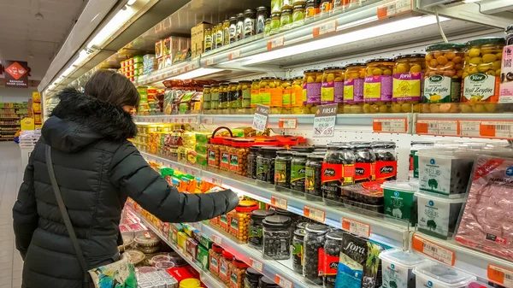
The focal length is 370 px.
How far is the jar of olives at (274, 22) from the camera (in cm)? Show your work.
Endpoints: (275, 12), (274, 32)
Actual size ≈ 10.3 cm
Size in the image = √((275 - 274)² + (32 - 12)²) = 20 px
Distance from the camera = focal length × actual size / size in the image = 370 × 10.3 / 20 = 190.6 cm
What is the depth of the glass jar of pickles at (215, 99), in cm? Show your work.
Endpoints: (215, 84), (214, 110)
Actual size ≈ 17.8 cm
Size in the image = √((215 - 214)² + (110 - 84)²) = 26 px
Distance from the camera = focal length × actual size / size in the image = 370 × 17.8 / 26 = 253.3 cm
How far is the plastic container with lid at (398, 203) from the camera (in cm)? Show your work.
Endpoints: (411, 180), (411, 225)
Actual size ≈ 15.5 cm
Size in the image = 225 - 180 = 45 px
Distance from the camera = focal length × actual size / size in the image = 370 × 15.5 / 45 = 127.4 cm
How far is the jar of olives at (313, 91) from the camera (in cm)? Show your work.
Endpoints: (313, 69), (309, 113)
Actual size ≈ 20.1 cm
Size in the image = √((313 - 309)² + (113 - 69)²) = 44 px
Distance from the camera = focal length × actual size / size in the image = 370 × 20.1 / 44 = 169.0 cm
